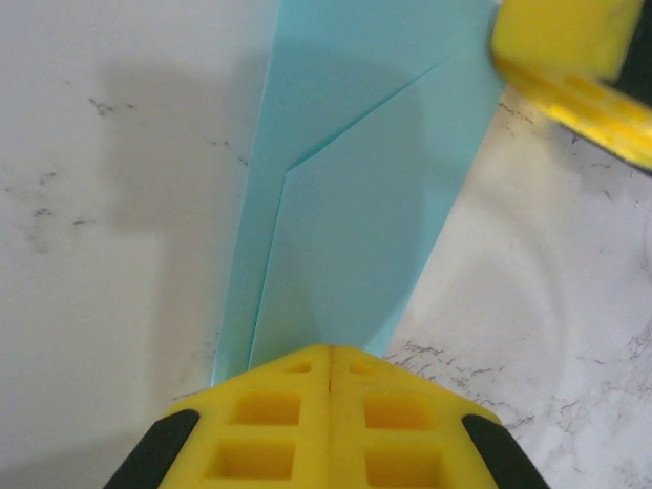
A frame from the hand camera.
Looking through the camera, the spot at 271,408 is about 2.8 in away.
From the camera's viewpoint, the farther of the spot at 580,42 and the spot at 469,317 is the spot at 469,317.
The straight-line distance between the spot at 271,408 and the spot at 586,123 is 4.4 in.
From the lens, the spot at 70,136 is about 2.5 in away.
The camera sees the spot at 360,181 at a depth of 3.9 in.
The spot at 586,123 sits 4.5 in from the camera.
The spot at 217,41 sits 3.0 in from the camera.
